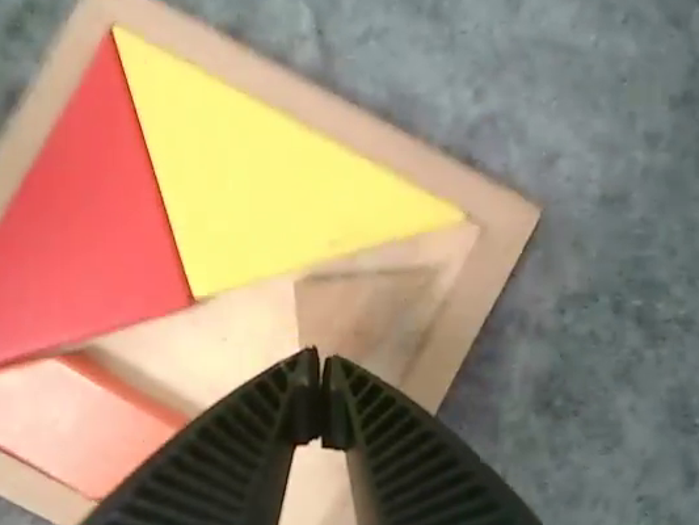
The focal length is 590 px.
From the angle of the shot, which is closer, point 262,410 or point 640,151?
point 262,410

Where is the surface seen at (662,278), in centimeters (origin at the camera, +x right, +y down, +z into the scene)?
(8.0, 0.4, 15.0)

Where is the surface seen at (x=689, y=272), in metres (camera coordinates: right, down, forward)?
(0.087, 0.003, 0.150)

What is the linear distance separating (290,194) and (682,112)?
103mm

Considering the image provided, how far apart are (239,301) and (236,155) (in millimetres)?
35

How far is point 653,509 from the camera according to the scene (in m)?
0.148

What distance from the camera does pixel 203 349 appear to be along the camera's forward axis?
0.146 metres

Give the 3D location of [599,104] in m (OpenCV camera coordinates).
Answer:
(0.064, -0.041, 0.152)

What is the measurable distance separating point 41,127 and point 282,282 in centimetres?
6.6

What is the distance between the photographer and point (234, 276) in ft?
0.460

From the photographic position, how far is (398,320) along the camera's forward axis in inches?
5.69

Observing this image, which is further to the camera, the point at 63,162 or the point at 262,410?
the point at 63,162

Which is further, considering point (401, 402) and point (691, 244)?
point (691, 244)

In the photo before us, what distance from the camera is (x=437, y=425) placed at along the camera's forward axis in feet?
0.338

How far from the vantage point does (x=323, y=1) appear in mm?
153

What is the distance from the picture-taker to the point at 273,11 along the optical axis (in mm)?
153

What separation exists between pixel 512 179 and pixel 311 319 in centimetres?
6.2

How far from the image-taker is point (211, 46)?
142 millimetres

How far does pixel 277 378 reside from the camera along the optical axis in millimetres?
117

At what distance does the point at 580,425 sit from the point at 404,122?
0.089m

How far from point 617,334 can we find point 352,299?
0.224 ft
